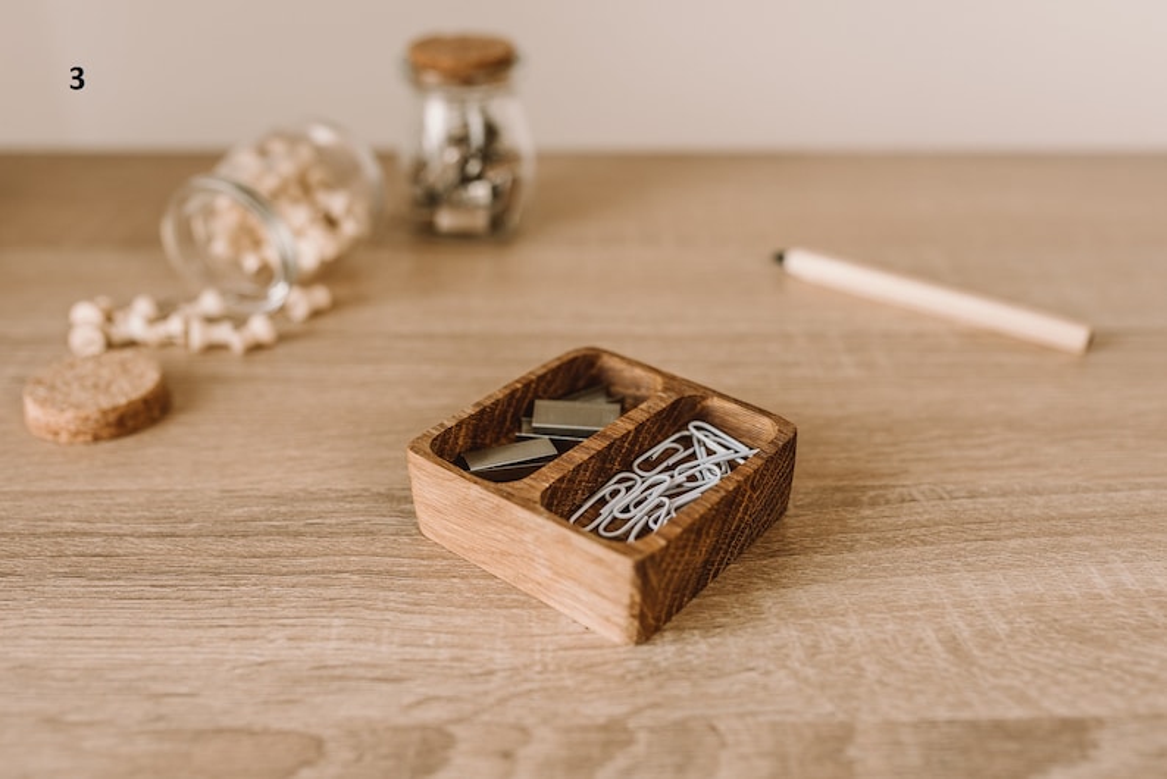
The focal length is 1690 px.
the glass jar at [274, 215] max extent:
10.2 centimetres
the wooden desk organizer at [563, 484] grip opening:
9.6 centimetres
the glass jar at [274, 215] width across:
6.7 centimetres
